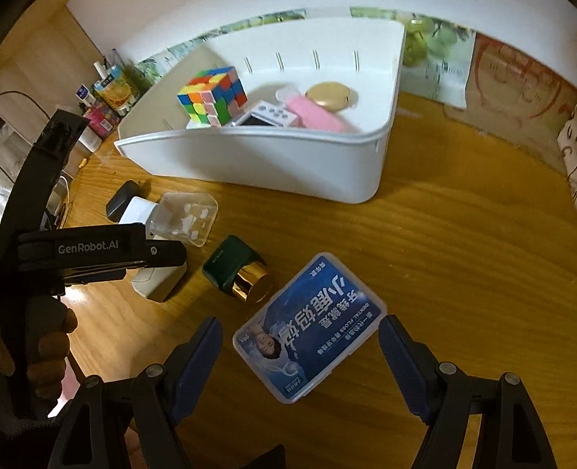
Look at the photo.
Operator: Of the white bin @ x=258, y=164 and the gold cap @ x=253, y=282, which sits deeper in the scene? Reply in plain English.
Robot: Of the white bin @ x=258, y=164 and the gold cap @ x=253, y=282, the camera is farther from the white bin.
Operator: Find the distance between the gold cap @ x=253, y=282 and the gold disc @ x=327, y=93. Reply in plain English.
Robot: Measured point to point, the gold cap @ x=253, y=282 and the gold disc @ x=327, y=93 are 22.6 centimeters apart.
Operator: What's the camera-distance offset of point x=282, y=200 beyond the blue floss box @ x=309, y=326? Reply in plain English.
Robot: Depth-wise, point x=282, y=200 exceeds the blue floss box @ x=309, y=326 by 8.3 centimeters.
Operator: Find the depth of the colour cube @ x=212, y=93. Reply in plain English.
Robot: Relative to the camera, the colour cube @ x=212, y=93 sits at a depth of 22.4 centimeters.
